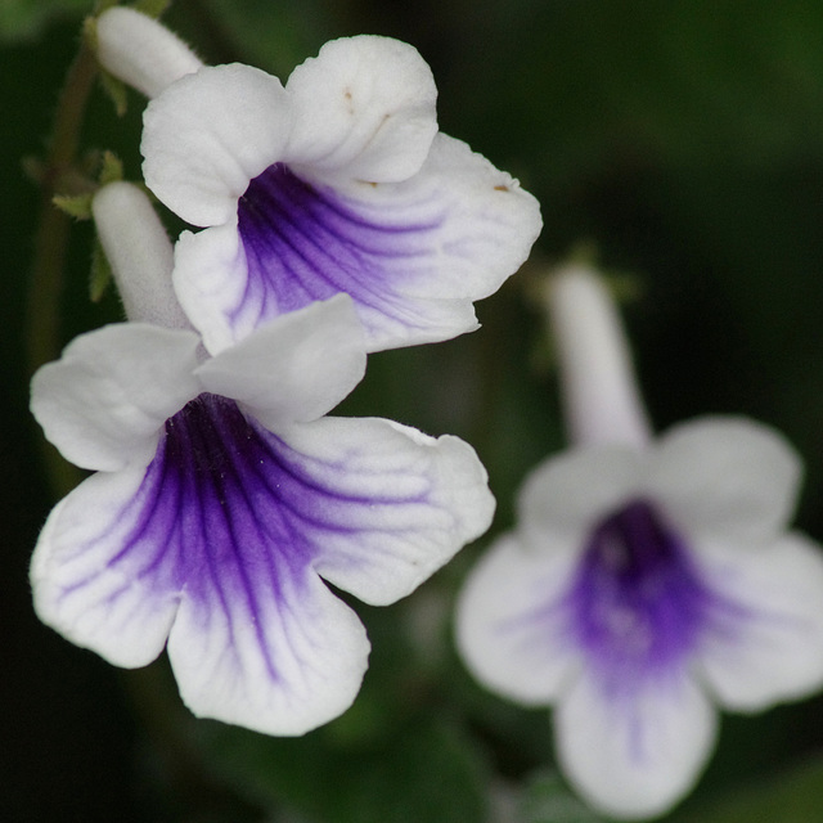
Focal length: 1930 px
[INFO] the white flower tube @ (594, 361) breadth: 0.005 m.
